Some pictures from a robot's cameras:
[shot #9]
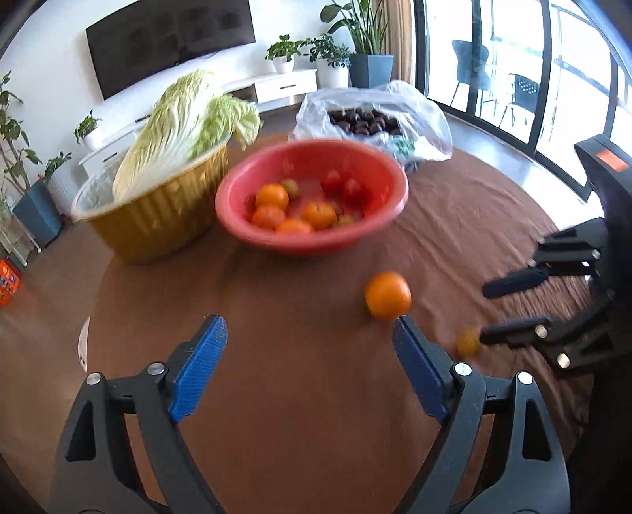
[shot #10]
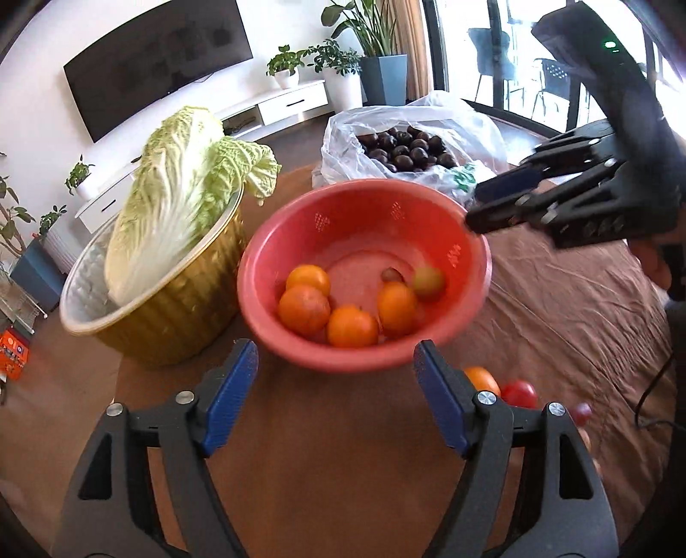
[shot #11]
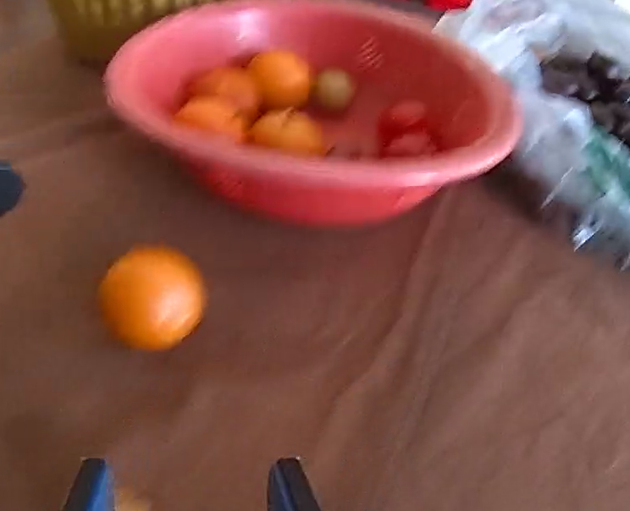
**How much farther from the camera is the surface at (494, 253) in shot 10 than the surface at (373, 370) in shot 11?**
0.049 meters

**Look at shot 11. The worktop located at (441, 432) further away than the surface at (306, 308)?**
no

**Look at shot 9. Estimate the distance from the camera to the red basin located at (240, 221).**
0.201 meters

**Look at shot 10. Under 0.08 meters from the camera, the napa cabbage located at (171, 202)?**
no

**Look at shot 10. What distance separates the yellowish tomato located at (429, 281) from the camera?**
0.196 meters

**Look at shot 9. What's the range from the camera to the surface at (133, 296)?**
0.225 meters

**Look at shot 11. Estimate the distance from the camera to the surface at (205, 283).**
0.206 meters

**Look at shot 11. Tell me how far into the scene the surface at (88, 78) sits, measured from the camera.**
0.330 meters

